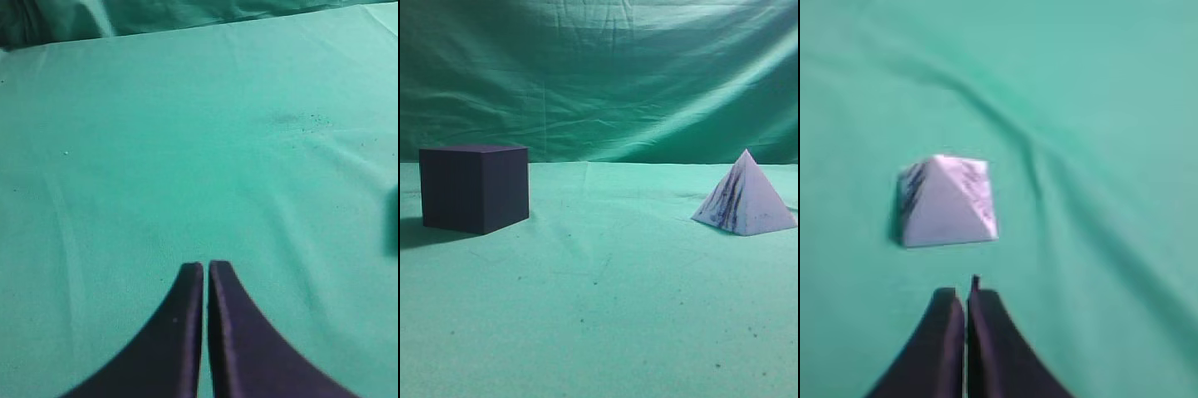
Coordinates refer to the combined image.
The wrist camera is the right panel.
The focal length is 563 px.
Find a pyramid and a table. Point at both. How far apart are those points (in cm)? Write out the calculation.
Pyramid: at (945, 203), depth ≈ 34.4 cm
Table: at (1136, 137), depth ≈ 39.8 cm
Difference across the image ≈ 13.9 cm
Depth difference = 39.8 - 34.4 = 5.4 cm
Straight-line distance = sqrt(difference across the image^2 + depth difference^2) = sqrt(13.9^2 + 5.4^2) = 14.9 cm
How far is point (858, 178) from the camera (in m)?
0.39
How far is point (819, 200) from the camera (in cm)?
37.9
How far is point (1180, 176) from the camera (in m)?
0.38
